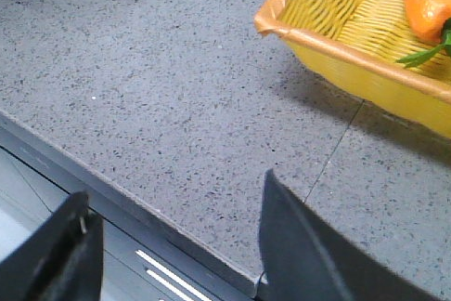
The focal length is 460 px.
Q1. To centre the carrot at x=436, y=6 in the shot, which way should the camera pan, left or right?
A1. right

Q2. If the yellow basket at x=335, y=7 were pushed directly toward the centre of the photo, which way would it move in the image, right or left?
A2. left

